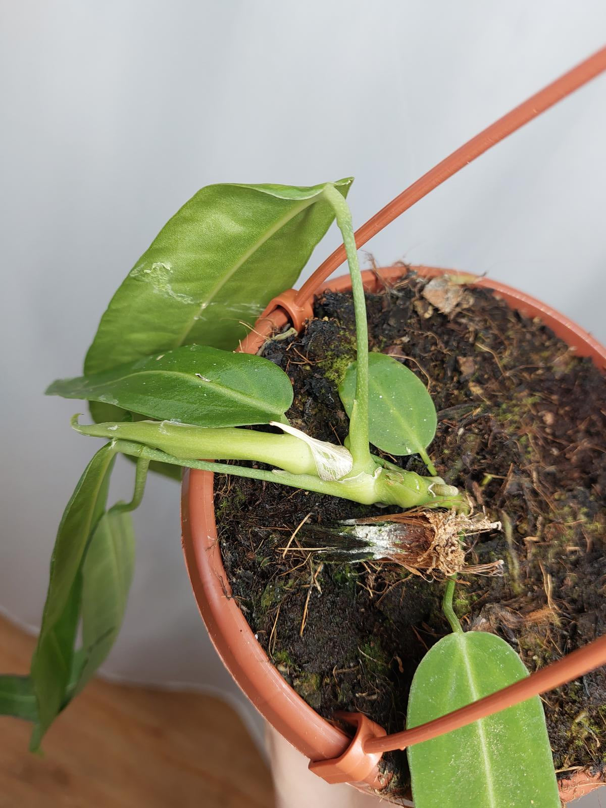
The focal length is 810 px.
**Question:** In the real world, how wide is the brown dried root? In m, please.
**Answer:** roughly 0.018 metres

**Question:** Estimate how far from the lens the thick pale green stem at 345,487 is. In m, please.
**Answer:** roughly 0.245 metres

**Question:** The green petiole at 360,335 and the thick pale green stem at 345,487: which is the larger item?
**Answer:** the thick pale green stem

